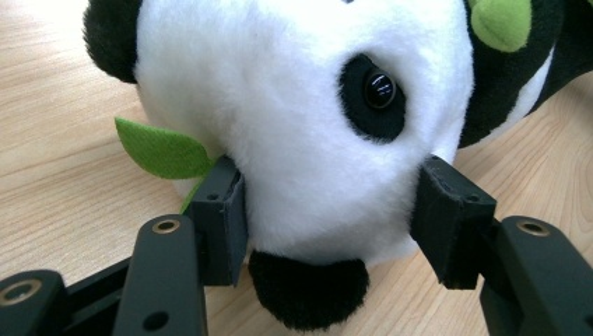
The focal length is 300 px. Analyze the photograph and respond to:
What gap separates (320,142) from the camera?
0.089 metres

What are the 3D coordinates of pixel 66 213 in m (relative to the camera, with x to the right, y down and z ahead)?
(-0.094, 0.019, 0.123)

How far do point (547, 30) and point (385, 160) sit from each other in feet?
0.227

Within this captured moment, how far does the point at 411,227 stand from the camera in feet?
0.319

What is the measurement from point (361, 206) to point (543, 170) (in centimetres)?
22.4

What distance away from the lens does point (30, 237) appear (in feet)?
0.379

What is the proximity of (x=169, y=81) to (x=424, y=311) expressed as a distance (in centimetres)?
15.1

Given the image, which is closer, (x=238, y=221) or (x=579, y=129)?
(x=238, y=221)

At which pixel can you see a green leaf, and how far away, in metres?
(161, 149), 0.111 metres

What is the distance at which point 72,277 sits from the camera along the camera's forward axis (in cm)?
11.3

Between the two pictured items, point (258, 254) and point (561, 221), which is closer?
point (258, 254)

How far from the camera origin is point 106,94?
15.8 cm

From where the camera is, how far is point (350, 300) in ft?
0.334

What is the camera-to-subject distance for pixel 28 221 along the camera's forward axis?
0.118 m

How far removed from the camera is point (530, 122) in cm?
27.0

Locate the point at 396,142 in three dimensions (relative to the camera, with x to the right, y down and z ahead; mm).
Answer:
(32, -8, 96)

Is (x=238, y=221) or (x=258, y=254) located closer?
(x=238, y=221)

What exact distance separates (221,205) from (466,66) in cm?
8.8
